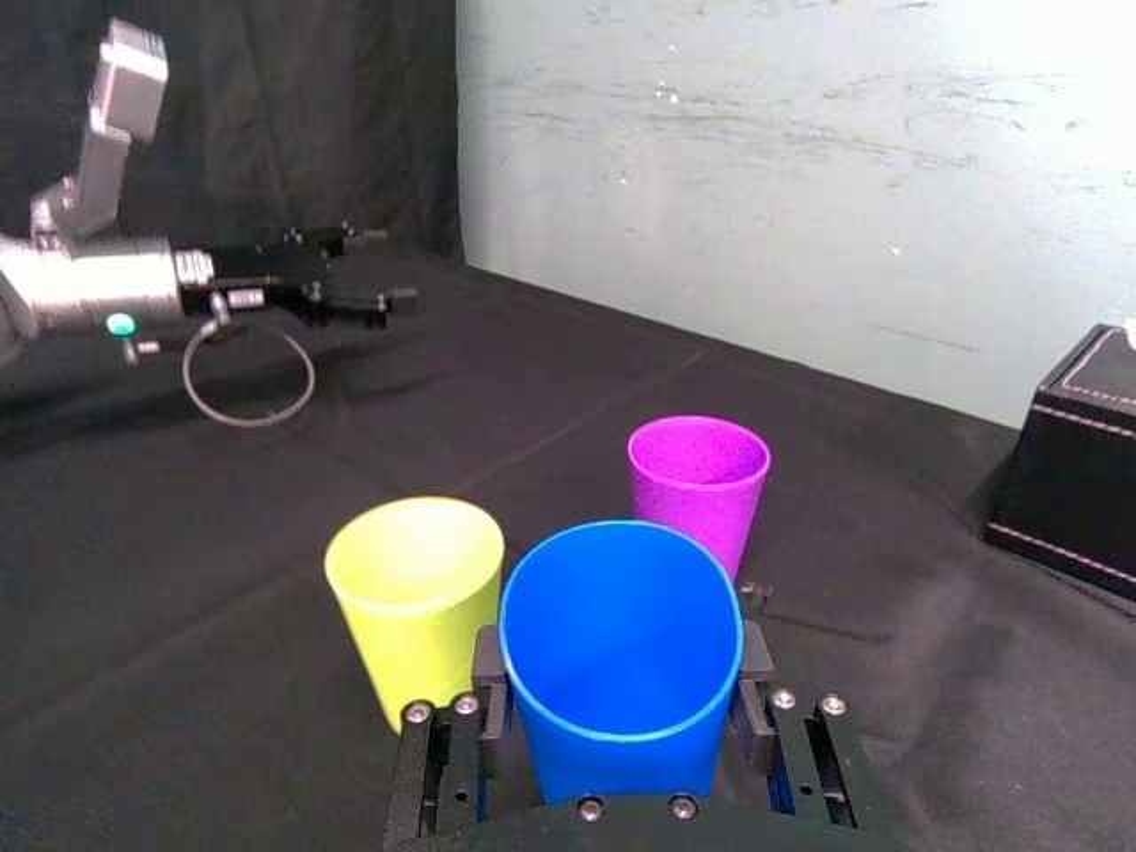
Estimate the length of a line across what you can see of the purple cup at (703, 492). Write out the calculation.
True size ≈ 5.8 cm
Edge pixels: (630, 470), (756, 508)
Apparent size = √((756 - 630)² + (508 - 470)²) = 132 px
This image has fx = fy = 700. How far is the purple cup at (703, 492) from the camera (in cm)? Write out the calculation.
Depth = focal length × true size / apparent size = 700 × 5.8 / 132 = 30.8 cm
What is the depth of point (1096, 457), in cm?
33.2
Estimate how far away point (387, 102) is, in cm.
94.8
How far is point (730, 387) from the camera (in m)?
0.561
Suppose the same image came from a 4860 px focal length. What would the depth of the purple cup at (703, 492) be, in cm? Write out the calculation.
Depth = focal length × true size / apparent size = 4860 × 5.8 / 132 = 213.5 cm
